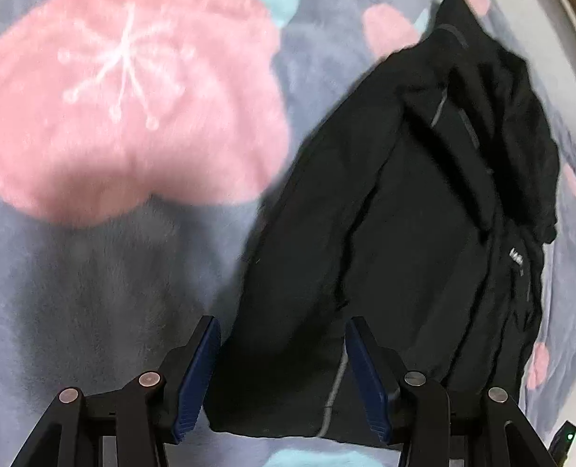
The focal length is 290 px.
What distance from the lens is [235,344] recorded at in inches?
5.00

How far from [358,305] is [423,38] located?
1.127 ft

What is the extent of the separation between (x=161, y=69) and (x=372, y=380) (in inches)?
7.23

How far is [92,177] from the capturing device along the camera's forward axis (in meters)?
0.122

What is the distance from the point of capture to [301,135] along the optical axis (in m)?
0.178

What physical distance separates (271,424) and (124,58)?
0.706 feet

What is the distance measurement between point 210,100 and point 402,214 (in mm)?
149

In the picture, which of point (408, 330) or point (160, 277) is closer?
point (160, 277)

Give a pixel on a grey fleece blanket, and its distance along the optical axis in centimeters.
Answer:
(56,292), 10.6 centimeters

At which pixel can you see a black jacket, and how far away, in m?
(423, 217), 0.210 m

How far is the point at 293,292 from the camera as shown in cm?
14.0

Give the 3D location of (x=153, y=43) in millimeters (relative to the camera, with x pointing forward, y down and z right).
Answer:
(136, -117, -82)

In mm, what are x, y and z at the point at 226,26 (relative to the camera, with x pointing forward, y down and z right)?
(160, -143, -42)

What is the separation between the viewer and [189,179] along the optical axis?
0.479ft

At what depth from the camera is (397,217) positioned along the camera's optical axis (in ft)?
0.641

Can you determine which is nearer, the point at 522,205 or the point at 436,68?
the point at 436,68

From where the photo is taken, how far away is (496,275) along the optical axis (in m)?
0.288

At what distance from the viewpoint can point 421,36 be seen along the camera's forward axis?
28.2cm

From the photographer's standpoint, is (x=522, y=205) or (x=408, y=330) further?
(x=522, y=205)
